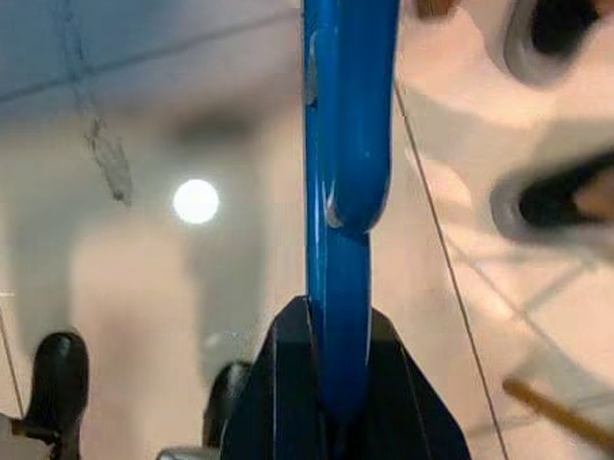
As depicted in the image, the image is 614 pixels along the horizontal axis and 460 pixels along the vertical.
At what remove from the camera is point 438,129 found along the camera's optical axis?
0.681 metres

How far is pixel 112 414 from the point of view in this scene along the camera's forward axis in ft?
2.252

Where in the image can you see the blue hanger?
[334,103]

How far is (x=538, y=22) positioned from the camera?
2.270ft

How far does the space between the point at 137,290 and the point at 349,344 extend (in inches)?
25.37

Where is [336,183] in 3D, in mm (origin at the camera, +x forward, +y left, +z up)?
(64, -3, 5)

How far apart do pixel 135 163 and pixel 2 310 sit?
253mm

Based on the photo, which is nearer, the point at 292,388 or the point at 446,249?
the point at 292,388

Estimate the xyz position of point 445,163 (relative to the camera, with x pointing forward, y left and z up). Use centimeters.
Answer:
(68.5, -16.9, 8.3)

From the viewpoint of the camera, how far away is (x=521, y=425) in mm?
701

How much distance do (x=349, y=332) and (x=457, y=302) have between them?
25.50 inches

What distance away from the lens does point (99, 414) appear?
2.256ft

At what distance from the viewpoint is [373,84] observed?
6.1 cm

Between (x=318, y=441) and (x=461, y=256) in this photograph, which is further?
(x=461, y=256)

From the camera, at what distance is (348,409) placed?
7.6 cm

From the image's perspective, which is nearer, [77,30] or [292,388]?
[292,388]

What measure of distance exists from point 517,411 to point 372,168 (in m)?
0.732

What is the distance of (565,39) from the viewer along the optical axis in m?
0.693
